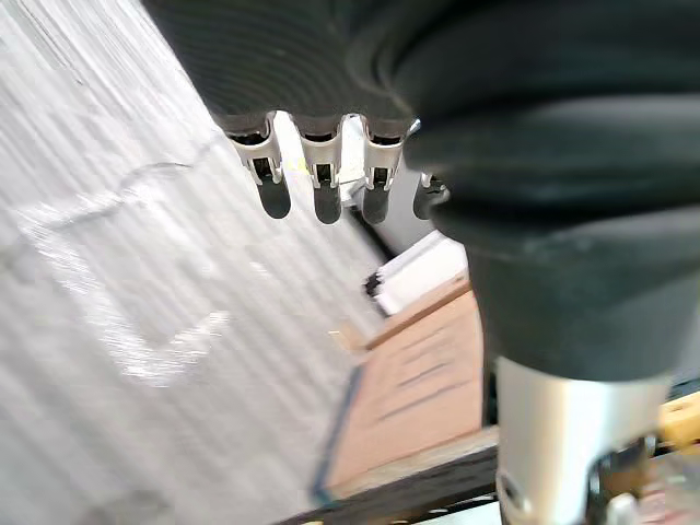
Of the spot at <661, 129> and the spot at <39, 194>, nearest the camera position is the spot at <661, 129>.
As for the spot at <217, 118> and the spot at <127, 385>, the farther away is the spot at <127, 385>.
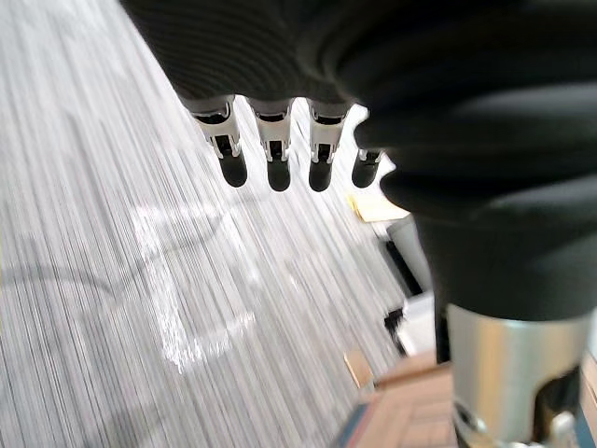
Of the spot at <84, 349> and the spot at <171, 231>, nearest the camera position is the spot at <84, 349>.
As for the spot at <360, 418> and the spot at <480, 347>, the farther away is the spot at <360, 418>.
